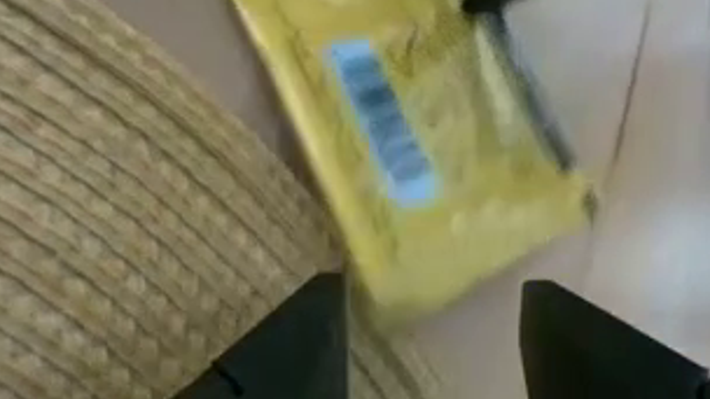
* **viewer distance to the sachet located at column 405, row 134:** 13.9 cm
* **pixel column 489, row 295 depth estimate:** 14.9 cm
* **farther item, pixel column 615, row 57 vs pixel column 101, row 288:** Pixel column 615, row 57
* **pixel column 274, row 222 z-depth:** 11.6 cm
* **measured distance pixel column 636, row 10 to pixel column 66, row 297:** 18.5 cm
